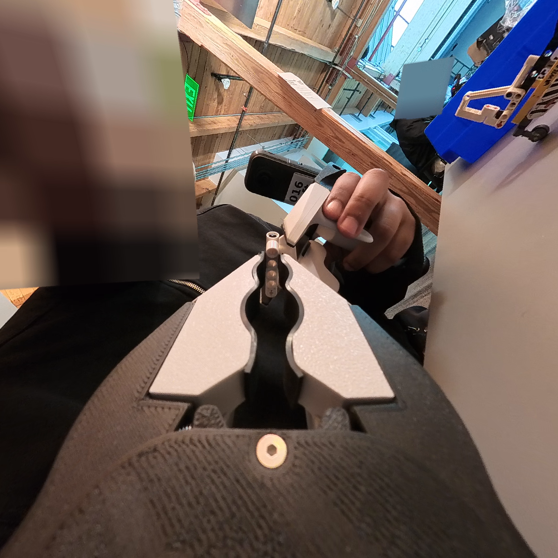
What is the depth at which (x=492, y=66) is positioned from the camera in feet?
1.24

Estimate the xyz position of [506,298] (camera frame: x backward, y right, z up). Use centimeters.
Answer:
(-15.2, 13.4, -1.2)

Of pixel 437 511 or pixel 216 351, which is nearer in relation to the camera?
pixel 437 511

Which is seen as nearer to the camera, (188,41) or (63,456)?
(63,456)

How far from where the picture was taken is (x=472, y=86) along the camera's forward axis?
15.62 inches

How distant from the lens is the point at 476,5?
4317 mm

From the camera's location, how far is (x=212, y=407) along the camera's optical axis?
0.196 feet

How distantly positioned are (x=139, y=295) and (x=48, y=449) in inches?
5.69

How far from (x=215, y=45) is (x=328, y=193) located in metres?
2.51

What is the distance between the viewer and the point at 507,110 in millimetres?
273

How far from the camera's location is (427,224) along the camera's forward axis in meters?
1.85

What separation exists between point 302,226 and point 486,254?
0.16m

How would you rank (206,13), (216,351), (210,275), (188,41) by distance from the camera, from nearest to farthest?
(216,351), (210,275), (206,13), (188,41)

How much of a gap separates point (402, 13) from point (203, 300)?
7330 mm

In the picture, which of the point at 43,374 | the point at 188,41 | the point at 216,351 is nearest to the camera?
the point at 216,351

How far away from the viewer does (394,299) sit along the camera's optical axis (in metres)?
0.29

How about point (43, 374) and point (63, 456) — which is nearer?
point (63, 456)

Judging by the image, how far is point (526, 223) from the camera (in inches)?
7.51

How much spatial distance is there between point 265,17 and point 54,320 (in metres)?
4.55

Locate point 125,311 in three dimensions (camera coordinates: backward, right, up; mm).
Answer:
(-263, -164, -35)

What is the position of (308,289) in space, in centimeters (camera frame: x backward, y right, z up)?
(-10.3, 1.2, -0.4)

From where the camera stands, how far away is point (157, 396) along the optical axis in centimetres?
6.3

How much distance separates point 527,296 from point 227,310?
16.2cm
